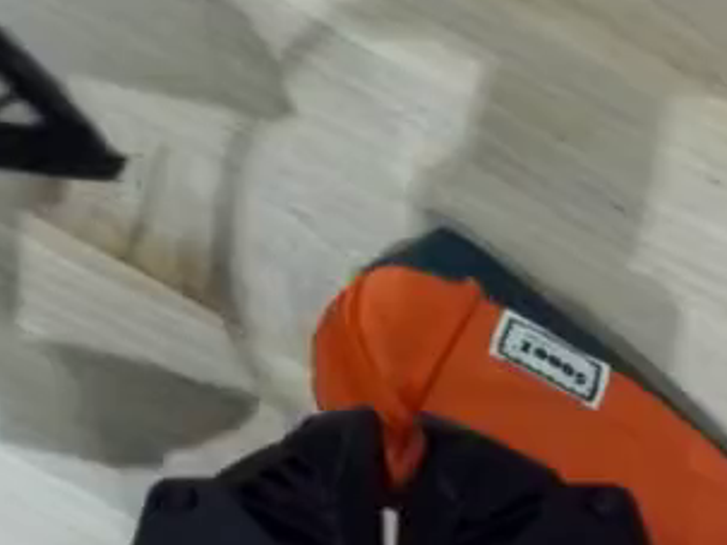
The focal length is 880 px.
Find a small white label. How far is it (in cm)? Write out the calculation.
Pixel: (526, 344)
Opposite edges: (495, 328), (605, 388)
Apparent span = √((605 - 495)² + (388 - 328)²) = 125 px
Actual span ≈ 3.8 cm
Depth = focal length · actual span / apparent span = 880 · 3.8 / 125 = 26.8 cm
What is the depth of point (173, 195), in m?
0.305
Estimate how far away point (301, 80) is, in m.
0.290
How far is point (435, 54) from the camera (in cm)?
28.3
